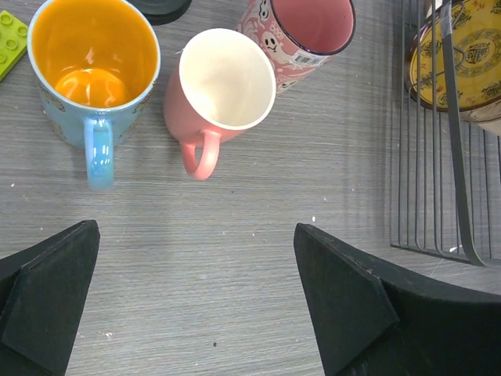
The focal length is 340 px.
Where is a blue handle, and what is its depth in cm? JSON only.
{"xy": [98, 132], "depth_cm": 22.5}
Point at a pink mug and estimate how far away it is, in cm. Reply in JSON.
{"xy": [221, 88], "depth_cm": 33.3}
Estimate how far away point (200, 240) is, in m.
0.345
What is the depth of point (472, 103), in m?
0.382
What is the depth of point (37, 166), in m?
0.304
